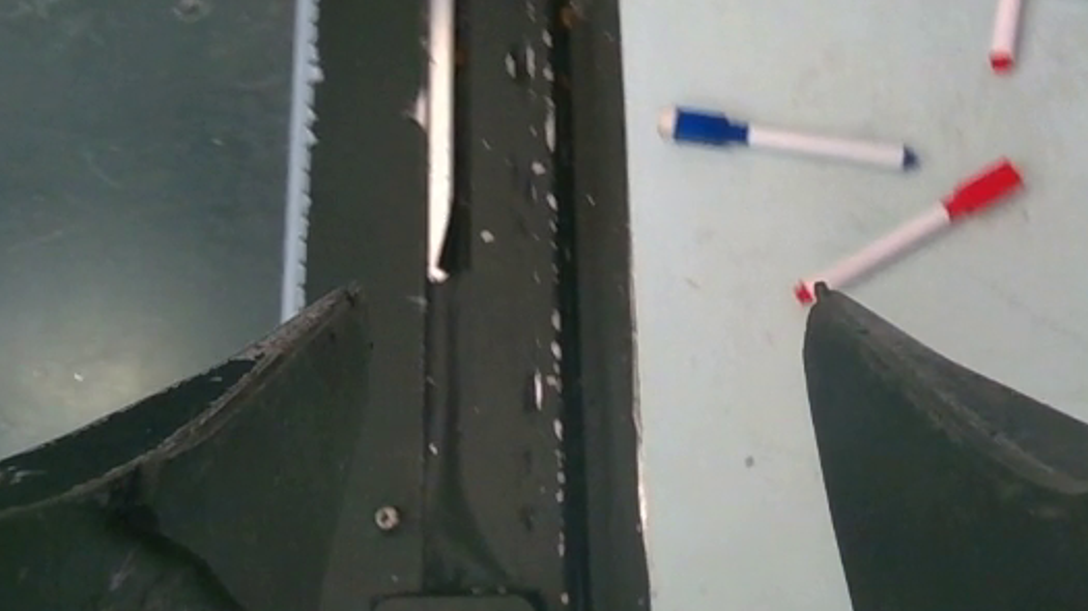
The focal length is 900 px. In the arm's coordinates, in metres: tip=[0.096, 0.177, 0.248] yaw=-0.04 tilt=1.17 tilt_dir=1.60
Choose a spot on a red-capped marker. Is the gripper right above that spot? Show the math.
Red-capped marker: at (993, 185)
Where the gripper would land: (676, 398)
Gap right in the image ≈ 0.135 m
Gap up in the image ≈ 0.083 m
Image right, in the arm's axes = (cos(yaw), sin(yaw)) = (cos(-0.04), sin(-0.04)) = (0.999, -0.040)
Image up, in the arm's axes = (-sin(yaw), cos(yaw)) = (0.040, 0.999)
Move = gap right * image right + gap up * image up = 0.135 * (0.999, -0.040) + 0.083 * (0.040, 0.999) = (0.138, 0.078) m
Goal = tip + move = (0.096, 0.177) + (0.138, 0.078) = (0.234, 0.255) m
Distance to move = sqrt(0.138^2 + 0.078^2) = 0.159 m
Lined up (within 0.02 m)? 0.159 >= 0.02, so no
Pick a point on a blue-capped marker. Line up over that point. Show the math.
Blue-capped marker: at (689, 125)
Where the gripper would land: (676, 398)
Gap right in the image ≈ 0.009 m
Gap up in the image ≈ 0.117 m
Image right, in the arm's axes = (cos(yaw), sin(yaw)) = (cos(-0.04), sin(-0.04)) = (0.999, -0.040)
Image up, in the arm's axes = (-sin(yaw), cos(yaw)) = (0.040, 0.999)
Move = gap right * image right + gap up * image up = 0.009 * (0.999, -0.040) + 0.117 * (0.040, 0.999) = (0.014, 0.117) m
Goal = tip + move = (0.096, 0.177) + (0.014, 0.117) = (0.110, 0.294) m
Distance to move = sqrt(0.014^2 + 0.117^2) = 0.118 m
Already lined up (within 0.02 m)? 0.118 >= 0.02, so no
